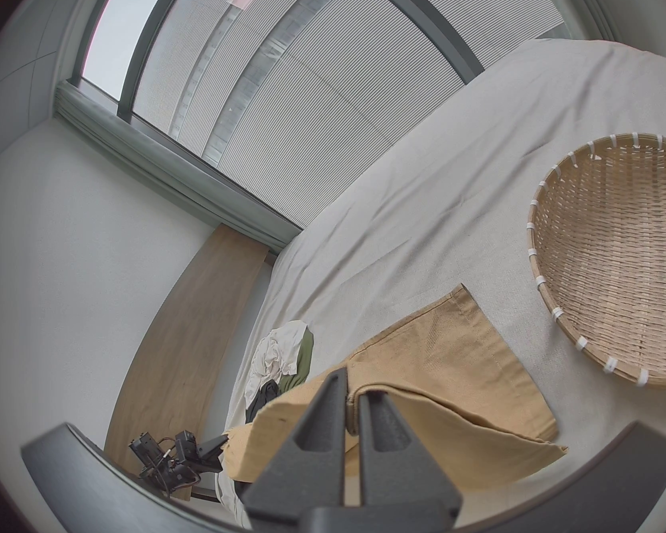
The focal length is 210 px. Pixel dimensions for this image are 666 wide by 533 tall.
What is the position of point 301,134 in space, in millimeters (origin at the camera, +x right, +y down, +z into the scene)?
(-182, -715, 1008)

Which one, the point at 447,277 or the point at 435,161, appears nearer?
the point at 447,277

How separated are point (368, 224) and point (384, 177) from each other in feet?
0.828

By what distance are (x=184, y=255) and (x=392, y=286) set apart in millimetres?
1256

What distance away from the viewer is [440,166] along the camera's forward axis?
1.549 feet

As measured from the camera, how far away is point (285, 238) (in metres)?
1.381

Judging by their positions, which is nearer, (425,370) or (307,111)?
(425,370)

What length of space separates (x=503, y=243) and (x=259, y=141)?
125.8cm

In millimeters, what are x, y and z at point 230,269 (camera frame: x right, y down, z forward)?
(-627, 17, 1196)

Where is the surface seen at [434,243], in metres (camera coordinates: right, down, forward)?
(0.195, -0.045, 0.368)

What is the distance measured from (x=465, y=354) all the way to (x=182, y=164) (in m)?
1.513

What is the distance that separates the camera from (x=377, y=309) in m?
0.411

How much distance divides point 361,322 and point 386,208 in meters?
0.347

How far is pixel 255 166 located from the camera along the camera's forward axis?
3.814ft

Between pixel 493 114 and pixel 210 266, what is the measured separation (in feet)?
4.707

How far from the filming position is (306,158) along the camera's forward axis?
1100 millimetres

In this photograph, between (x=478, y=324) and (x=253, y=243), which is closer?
(x=478, y=324)

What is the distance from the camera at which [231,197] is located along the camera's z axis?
1166 mm

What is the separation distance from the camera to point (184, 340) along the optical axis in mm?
845

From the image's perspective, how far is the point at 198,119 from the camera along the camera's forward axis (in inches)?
38.27

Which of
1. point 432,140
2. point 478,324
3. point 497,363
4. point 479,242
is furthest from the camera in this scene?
point 432,140

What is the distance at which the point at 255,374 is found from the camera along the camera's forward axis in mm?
614

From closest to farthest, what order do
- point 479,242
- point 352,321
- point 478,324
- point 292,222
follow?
point 478,324, point 479,242, point 352,321, point 292,222
